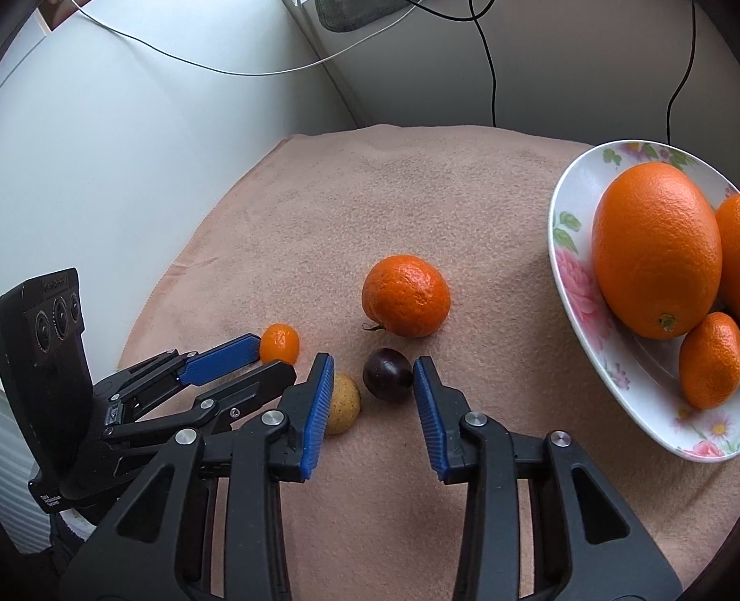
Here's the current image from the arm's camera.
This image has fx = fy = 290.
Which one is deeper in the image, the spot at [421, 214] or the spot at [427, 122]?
Looks like the spot at [427, 122].
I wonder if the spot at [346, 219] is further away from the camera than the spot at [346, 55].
No
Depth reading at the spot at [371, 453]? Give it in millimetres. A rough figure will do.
Looks like 121 millimetres.
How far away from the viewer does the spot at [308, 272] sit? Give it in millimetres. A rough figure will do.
The depth is 199 millimetres.
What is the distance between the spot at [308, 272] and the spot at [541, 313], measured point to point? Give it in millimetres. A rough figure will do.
Just about 149 millimetres.
